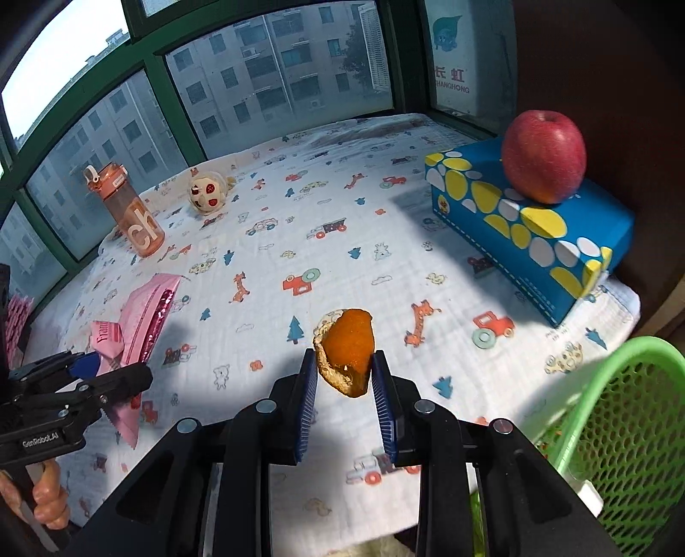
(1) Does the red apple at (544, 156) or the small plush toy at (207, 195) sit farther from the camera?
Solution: The small plush toy.
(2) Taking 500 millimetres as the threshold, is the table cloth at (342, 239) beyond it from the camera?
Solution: No.
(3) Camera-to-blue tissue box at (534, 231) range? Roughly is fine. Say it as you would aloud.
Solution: One hundred sixty-six millimetres.
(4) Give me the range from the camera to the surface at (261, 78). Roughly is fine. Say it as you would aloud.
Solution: Four hundred seventy-six millimetres.
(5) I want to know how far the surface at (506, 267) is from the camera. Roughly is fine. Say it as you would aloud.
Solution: Two hundred thirty-one millimetres.
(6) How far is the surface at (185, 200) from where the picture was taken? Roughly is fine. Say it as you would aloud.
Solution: Five hundred sixty-two millimetres.
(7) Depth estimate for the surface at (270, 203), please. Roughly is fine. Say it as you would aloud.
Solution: Four hundred thirty-one millimetres.
